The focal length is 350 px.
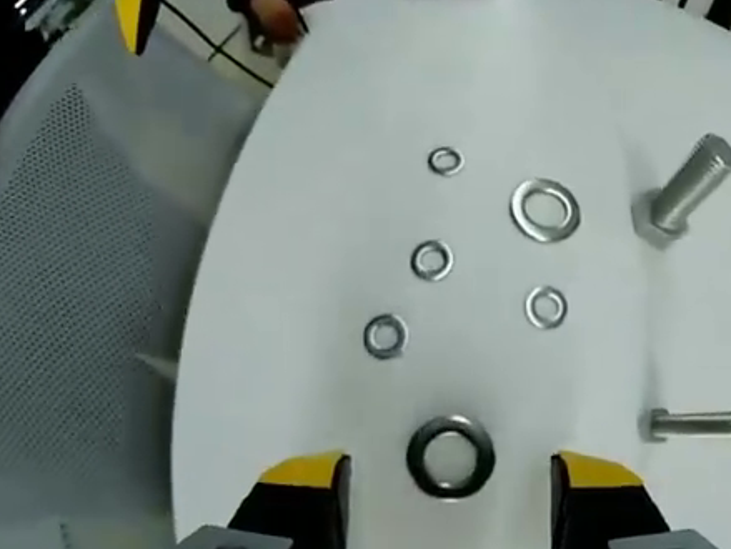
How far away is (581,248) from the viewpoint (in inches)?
5.64

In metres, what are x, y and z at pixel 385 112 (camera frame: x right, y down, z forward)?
(0.009, -0.100, 0.203)

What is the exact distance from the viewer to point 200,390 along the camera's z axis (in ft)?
0.540

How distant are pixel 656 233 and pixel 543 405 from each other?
0.104 metres

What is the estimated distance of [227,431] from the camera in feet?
0.502

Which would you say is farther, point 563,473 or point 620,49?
point 620,49

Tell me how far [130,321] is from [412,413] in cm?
16.9

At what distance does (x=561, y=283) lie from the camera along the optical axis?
140 mm

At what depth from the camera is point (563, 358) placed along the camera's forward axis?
12.8 cm

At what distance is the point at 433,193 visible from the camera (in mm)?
172

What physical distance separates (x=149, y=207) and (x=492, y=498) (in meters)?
0.242

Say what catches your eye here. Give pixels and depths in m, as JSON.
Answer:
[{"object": "large bolt", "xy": [688, 185], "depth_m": 0.098}, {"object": "large washer", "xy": [450, 458], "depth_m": 0.125}, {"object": "small bolt", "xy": [700, 423], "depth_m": 0.071}]

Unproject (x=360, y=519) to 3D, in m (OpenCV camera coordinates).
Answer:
(-0.007, 0.103, 0.124)

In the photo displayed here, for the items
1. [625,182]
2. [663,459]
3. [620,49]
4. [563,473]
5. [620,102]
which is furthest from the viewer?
[620,49]

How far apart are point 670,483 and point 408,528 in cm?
12.2

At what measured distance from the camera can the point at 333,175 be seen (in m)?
0.191

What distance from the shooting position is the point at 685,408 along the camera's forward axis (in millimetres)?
102

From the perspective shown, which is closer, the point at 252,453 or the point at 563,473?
the point at 563,473
